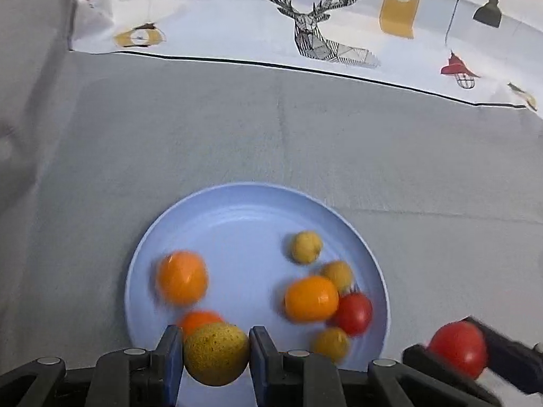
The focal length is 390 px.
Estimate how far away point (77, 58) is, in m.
0.408
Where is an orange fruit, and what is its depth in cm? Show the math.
Location: (180, 276)
Endpoints: (182, 250), (182, 306)
Size in the image = 306 − 250 = 56 px
Physical size ≈ 3.8 cm
Distance from the camera = focal length × physical size / size in the image = 390 × 3.8 / 56 = 26.5 cm
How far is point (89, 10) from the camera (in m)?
0.393
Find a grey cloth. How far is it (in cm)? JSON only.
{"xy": [36, 159], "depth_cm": 32.7}
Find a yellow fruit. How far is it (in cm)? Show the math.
Location: (216, 353)
Endpoints: (216, 323), (216, 386)
Size in the image = 386 − 323 = 63 px
Physical size ≈ 2.1 cm
Distance from the camera = focal length × physical size / size in the image = 390 × 2.1 / 63 = 13.0 cm
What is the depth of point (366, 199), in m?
0.361
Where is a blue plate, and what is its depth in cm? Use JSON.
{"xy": [242, 226], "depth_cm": 31.9}
